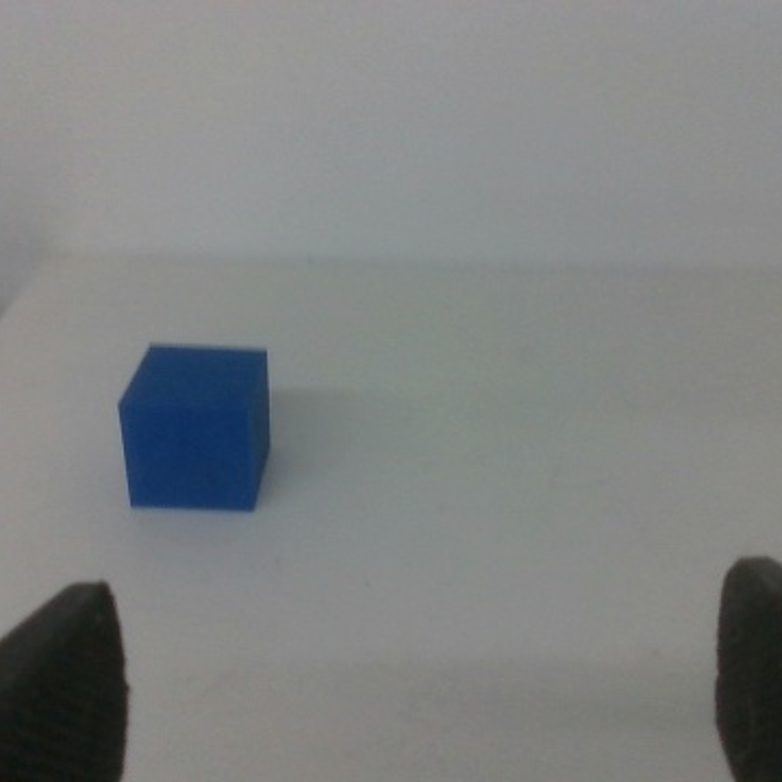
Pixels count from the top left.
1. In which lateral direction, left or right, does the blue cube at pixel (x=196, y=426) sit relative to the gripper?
left
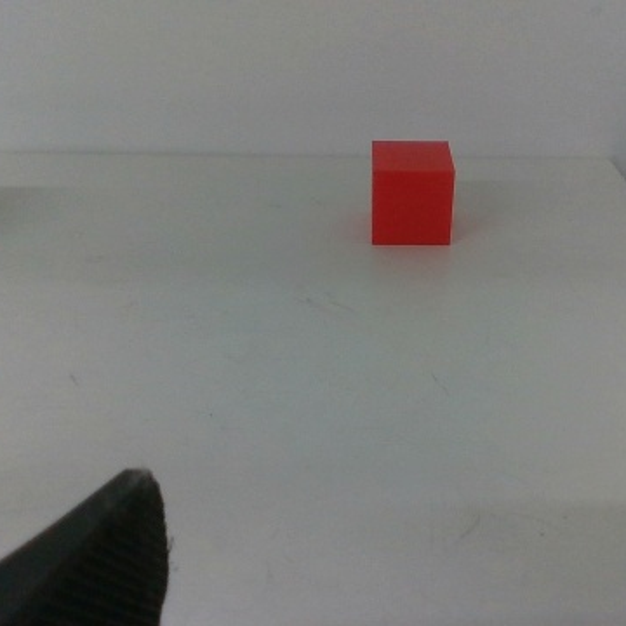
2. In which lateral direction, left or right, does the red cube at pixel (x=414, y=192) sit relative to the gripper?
right
